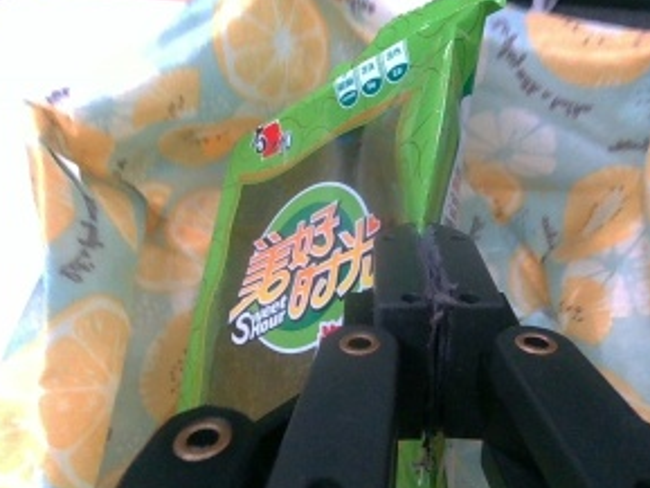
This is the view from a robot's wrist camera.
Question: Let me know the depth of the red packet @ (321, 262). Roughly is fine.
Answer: I don't see a red packet.

